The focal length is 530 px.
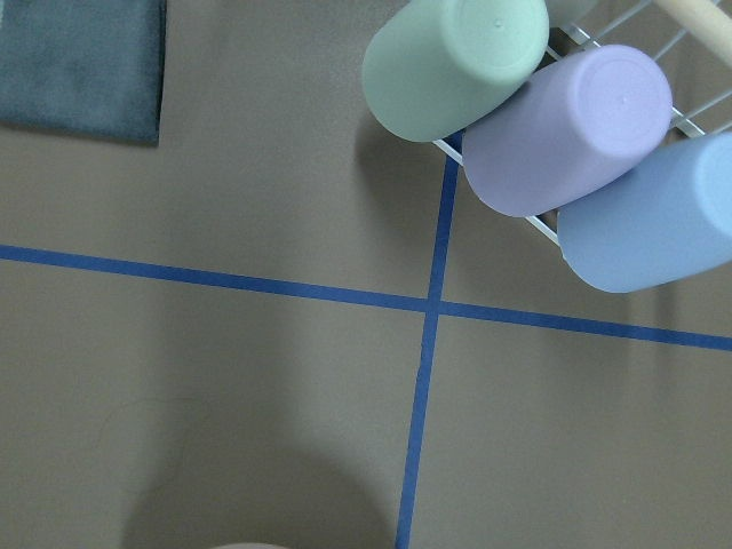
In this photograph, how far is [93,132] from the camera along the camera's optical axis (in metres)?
0.378

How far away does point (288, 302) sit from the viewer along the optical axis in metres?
0.388

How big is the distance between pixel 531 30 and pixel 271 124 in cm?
20.8

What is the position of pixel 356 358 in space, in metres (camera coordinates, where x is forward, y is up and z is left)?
(0.389, -0.063, 0.008)

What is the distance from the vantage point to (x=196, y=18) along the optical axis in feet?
1.262

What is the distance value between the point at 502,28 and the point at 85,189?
306mm

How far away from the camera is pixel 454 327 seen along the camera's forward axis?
392 mm

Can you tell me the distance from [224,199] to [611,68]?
0.264 meters

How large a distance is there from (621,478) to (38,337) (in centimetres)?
44.2

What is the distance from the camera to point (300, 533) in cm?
38.8

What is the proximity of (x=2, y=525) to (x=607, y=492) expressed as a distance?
0.445 m

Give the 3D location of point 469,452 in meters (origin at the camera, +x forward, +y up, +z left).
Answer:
(0.392, -0.133, -0.076)

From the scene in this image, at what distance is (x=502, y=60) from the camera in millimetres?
237

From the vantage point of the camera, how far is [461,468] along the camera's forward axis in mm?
392

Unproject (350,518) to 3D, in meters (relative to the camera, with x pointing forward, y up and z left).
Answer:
(0.389, -0.181, 0.012)

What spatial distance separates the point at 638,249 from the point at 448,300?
14.7 cm

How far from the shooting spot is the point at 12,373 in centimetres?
38.1

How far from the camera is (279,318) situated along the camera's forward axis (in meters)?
0.387
